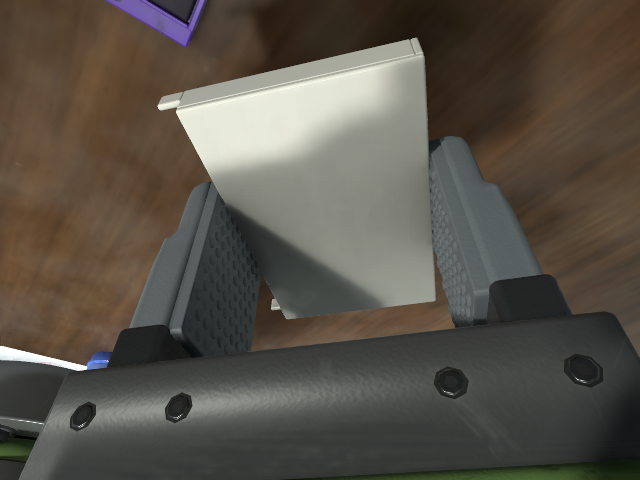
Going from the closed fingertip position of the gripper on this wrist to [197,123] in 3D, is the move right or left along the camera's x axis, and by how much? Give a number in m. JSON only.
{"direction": "left", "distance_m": 0.034}

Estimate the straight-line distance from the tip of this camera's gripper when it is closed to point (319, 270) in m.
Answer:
0.02

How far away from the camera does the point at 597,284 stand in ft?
0.84

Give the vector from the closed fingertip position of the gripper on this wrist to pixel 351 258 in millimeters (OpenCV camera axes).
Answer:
(6, 17, 6)

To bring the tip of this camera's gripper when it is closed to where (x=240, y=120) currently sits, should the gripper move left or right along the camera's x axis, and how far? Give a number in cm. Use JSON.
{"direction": "left", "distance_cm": 2.4}

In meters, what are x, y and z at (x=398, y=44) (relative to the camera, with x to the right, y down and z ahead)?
(0.018, -0.045, 0.095)

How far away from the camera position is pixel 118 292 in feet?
0.87

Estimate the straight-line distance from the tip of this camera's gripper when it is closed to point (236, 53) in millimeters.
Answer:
74

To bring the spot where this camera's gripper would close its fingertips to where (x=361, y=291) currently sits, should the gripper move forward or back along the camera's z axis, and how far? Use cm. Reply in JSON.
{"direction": "forward", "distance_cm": 2.0}

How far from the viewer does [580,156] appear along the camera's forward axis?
0.614ft

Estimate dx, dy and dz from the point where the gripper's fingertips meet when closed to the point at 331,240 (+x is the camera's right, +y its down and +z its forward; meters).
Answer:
(-0.001, 0.010, 0.000)

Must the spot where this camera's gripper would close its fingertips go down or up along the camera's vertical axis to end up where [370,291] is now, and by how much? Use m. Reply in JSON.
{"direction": "down", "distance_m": 0.029}

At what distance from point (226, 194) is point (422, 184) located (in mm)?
55

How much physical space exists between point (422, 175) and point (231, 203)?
0.06m

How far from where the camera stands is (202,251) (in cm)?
10.3

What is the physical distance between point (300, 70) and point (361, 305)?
91 millimetres

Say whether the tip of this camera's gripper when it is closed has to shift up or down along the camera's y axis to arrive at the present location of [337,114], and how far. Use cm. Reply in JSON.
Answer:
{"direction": "up", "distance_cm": 2.0}

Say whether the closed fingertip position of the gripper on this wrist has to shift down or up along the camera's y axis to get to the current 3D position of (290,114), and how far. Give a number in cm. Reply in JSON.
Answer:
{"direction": "up", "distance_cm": 2.0}

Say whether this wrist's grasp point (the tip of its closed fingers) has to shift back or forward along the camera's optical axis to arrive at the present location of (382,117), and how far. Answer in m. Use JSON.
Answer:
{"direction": "back", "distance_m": 0.032}

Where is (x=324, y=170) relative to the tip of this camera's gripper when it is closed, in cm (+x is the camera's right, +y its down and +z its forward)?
(-0.3, -0.8, -2.0)
